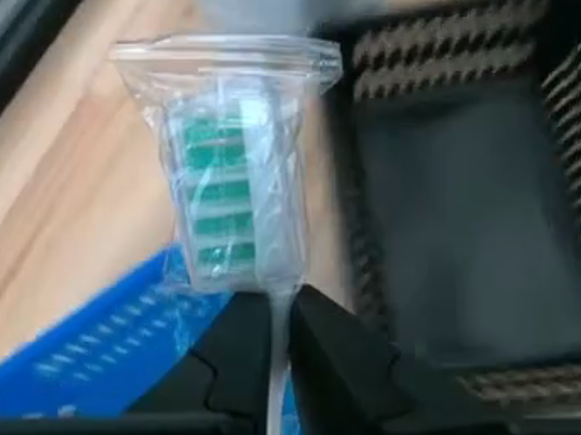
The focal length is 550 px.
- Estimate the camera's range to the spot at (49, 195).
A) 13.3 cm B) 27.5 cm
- B
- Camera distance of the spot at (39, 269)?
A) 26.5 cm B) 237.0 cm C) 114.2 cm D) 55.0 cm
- A
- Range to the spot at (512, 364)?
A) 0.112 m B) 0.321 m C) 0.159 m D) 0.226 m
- D
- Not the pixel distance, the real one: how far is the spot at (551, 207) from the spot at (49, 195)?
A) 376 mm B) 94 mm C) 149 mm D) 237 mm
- D
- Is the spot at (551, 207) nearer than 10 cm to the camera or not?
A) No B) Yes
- A
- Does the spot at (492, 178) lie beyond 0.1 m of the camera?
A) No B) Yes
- B
